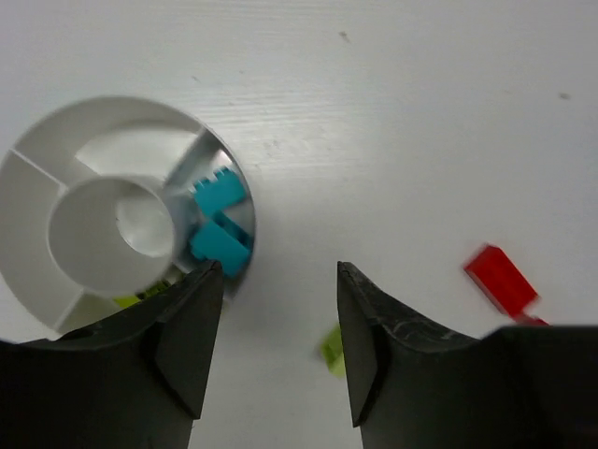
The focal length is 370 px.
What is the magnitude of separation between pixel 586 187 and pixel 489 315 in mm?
147

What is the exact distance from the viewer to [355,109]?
302mm

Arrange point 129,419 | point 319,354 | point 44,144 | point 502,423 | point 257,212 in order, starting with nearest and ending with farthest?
point 502,423 → point 129,419 → point 44,144 → point 257,212 → point 319,354

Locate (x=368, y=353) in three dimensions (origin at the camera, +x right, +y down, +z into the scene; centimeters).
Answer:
(1.8, 2.9, 8.6)

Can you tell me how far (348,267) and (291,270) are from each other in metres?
0.184

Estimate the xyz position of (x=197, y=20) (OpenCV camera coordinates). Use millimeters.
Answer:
(-73, -160, 280)

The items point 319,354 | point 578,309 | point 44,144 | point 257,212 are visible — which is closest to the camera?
point 44,144

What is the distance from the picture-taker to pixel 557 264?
13.37 inches

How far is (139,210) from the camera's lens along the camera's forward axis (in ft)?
0.905

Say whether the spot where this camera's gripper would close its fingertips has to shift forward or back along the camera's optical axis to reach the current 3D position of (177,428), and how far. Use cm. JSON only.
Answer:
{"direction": "back", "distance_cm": 5.6}

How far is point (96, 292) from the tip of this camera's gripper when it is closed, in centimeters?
10.1

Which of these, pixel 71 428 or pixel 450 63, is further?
pixel 450 63

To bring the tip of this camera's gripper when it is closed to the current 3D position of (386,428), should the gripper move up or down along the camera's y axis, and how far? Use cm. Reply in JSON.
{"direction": "down", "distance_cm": 2.6}

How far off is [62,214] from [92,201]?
0.019 metres

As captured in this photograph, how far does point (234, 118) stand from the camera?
0.293 metres

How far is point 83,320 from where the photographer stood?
22.1cm

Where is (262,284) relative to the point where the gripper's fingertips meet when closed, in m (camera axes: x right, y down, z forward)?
(-0.020, 0.032, 0.163)

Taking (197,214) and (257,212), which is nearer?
(197,214)

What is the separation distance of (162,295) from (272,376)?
0.248 metres

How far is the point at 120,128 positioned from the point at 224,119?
0.078 metres

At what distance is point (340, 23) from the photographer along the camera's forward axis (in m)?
0.292

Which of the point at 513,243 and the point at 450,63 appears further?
the point at 513,243

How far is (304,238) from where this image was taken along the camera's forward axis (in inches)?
12.26

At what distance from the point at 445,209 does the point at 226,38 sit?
0.755 ft

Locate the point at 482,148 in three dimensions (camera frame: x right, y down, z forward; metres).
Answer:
(0.166, -0.070, 0.318)

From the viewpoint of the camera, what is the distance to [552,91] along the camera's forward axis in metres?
0.318

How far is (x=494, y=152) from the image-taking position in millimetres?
319
